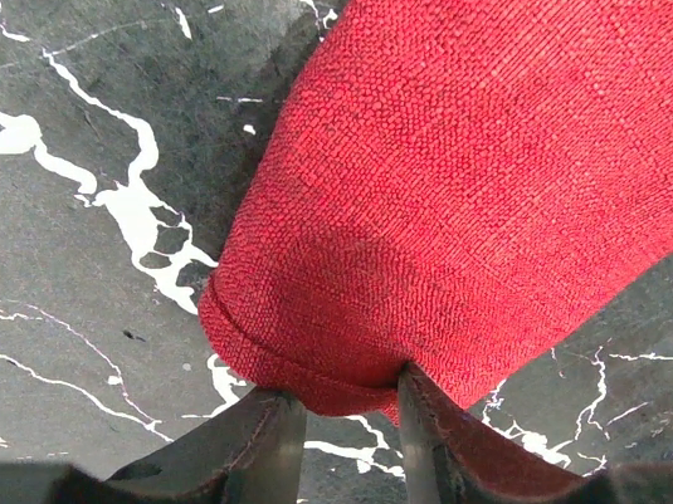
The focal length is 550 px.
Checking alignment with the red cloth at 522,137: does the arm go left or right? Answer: right
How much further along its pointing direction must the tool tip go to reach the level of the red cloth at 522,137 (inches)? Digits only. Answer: 0.2
